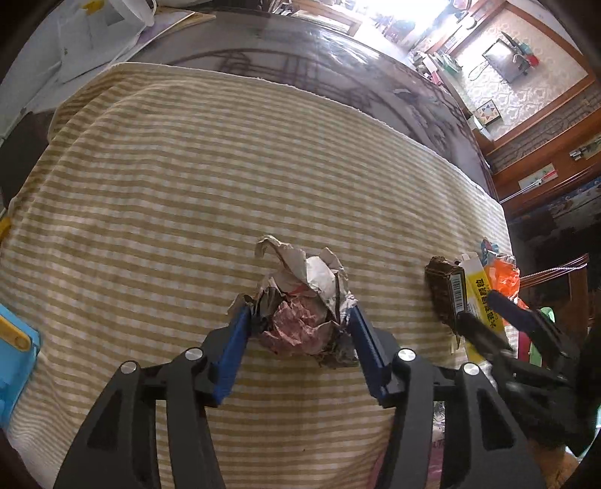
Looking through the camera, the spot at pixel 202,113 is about 15.7 cm away.
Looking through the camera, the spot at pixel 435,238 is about 20.7 cm away.
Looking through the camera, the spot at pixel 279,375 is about 12.7 cm away.
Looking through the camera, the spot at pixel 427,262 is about 19.3 cm away.
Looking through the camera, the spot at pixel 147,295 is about 11.3 cm away.
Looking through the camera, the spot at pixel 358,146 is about 20.3 cm away.
